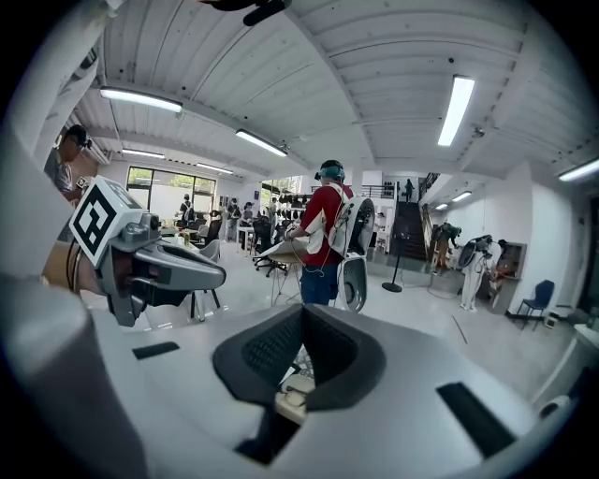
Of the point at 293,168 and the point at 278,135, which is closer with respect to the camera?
the point at 278,135

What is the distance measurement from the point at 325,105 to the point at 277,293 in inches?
114.81

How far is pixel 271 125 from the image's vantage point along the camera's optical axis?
2240 mm

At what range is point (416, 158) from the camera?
2438 mm

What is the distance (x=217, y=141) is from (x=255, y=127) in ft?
4.14

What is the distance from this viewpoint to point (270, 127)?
7.557 ft

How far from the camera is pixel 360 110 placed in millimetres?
1599

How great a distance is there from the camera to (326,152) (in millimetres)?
3184

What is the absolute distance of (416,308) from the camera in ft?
5.60

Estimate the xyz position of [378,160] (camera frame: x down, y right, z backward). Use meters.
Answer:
(-1.821, 1.794, -2.956)

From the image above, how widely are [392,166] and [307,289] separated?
11.052ft

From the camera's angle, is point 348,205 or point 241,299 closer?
point 348,205

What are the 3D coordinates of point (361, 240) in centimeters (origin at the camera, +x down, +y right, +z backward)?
(4.6, 44.5, -105.4)

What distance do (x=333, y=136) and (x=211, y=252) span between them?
2893mm

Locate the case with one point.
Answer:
(292, 399)

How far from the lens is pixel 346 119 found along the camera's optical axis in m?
1.85

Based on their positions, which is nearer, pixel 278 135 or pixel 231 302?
pixel 231 302

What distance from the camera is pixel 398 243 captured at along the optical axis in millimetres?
2369
